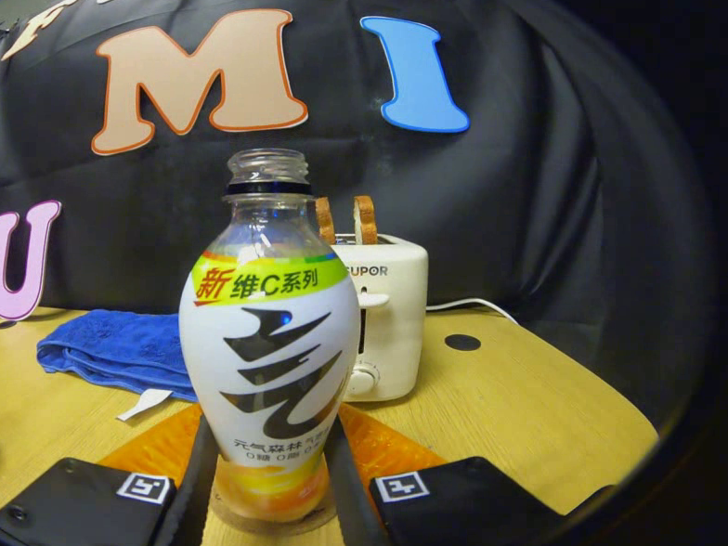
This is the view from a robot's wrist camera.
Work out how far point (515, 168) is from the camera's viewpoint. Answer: approx. 0.500 m
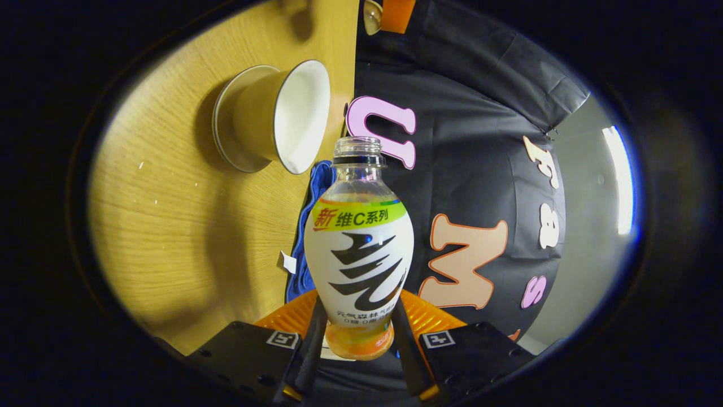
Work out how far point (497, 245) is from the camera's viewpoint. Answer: approx. 0.609 m
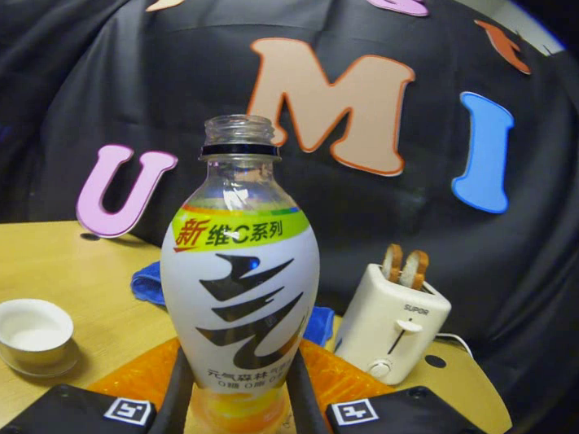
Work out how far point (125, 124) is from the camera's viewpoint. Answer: approx. 0.740 m
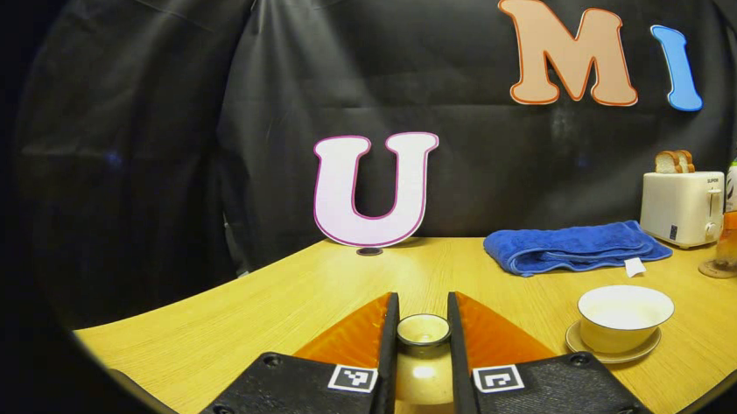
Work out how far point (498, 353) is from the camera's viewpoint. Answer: approx. 0.075 m
